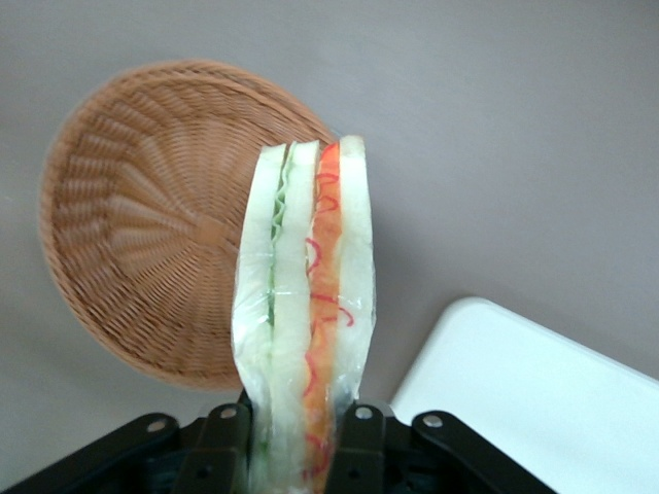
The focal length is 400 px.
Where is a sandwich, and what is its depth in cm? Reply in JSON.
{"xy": [304, 298], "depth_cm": 13.0}
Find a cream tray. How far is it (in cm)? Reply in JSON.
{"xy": [535, 391], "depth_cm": 41.9}
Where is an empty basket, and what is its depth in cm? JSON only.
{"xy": [134, 226], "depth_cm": 39.6}
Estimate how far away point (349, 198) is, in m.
0.15
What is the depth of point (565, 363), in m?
0.41
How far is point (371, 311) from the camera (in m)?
0.13
